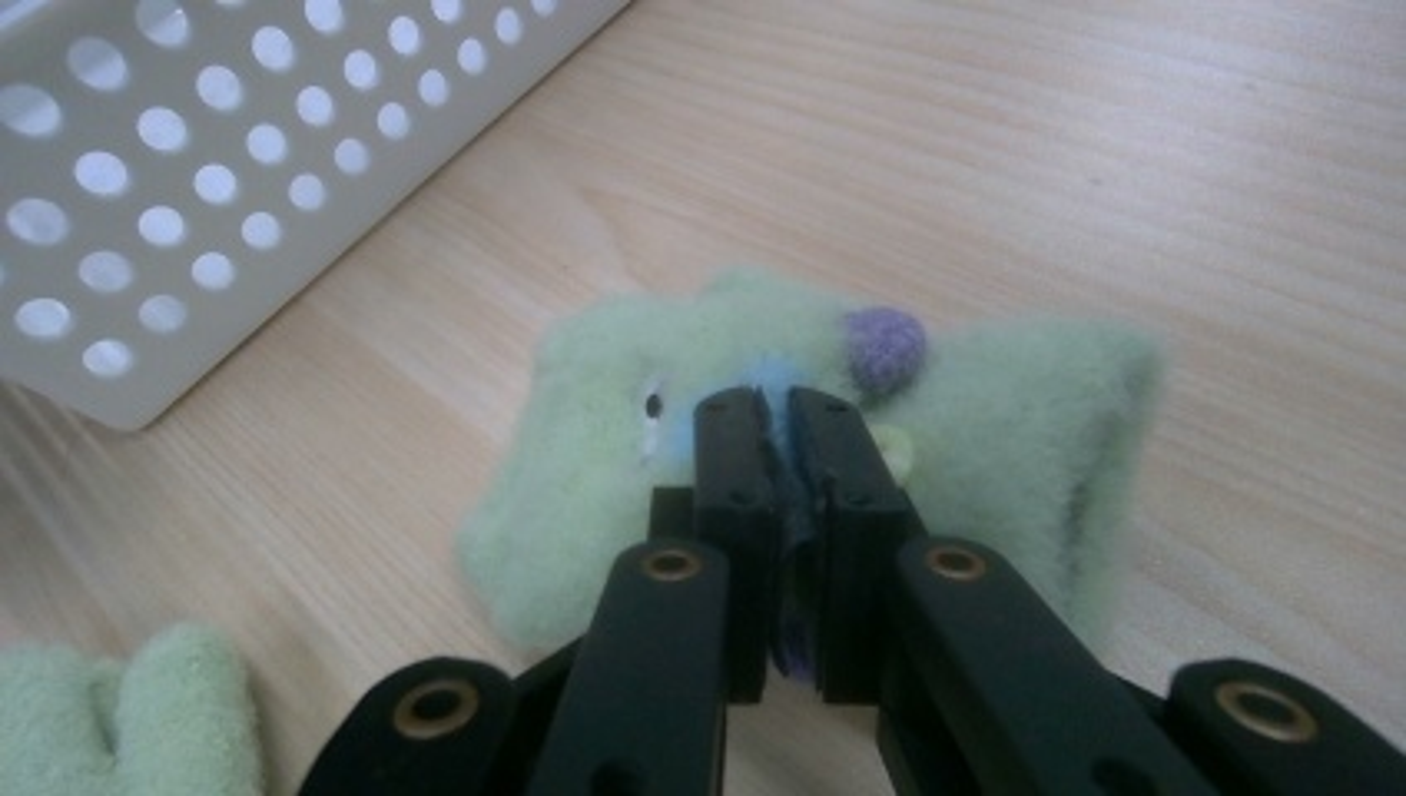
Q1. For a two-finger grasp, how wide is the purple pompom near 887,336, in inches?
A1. 0.5 in

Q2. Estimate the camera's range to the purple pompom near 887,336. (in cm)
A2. 12.9 cm

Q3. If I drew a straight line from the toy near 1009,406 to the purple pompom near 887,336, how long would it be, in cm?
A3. 2.4 cm

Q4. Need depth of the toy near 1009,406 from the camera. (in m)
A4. 0.116 m

